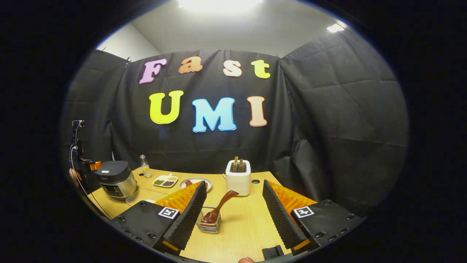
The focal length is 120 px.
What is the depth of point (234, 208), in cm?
42.0
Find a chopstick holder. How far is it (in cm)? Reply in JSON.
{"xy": [209, 221], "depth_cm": 25.7}
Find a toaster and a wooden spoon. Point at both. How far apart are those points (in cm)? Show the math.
Toaster: at (238, 178), depth ≈ 51.0 cm
Wooden spoon: at (226, 197), depth ≈ 31.2 cm
Gap across the image ≈ 4.5 cm
Depth gap = 51.0 - 31.2 = 19.8 cm
Total distance = sqrt(gap across the image^2 + depth gap^2) = sqrt(4.5^2 + 19.8^2) = 20.3 cm
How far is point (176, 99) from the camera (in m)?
0.897
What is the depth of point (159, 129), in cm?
87.2
